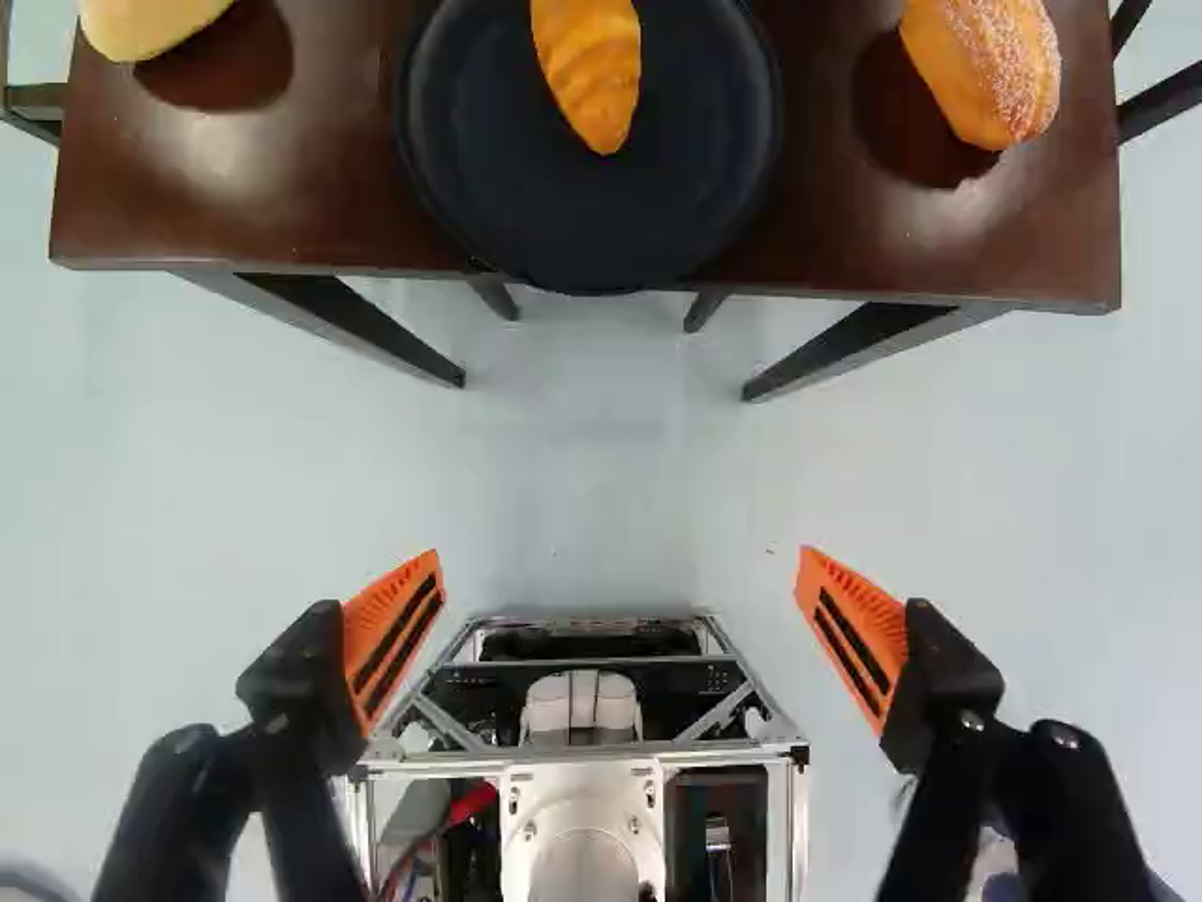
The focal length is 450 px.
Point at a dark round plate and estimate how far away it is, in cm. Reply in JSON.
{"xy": [583, 235], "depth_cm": 31.2}
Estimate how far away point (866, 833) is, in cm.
109.1
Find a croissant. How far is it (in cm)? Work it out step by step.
Location: (590, 77)
Edge pixels: (543, 77), (639, 77)
Apparent size = 639 - 543 = 96 px
Physical size ≈ 6.1 cm
Distance from the camera = focal length · physical size / apparent size = 450 · 6.1 / 96 = 28.6 cm
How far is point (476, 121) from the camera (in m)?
0.31
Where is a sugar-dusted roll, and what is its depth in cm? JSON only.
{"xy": [994, 64], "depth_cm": 27.2}
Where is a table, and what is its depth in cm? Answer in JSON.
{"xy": [318, 200], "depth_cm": 30.8}
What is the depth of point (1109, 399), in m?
1.07
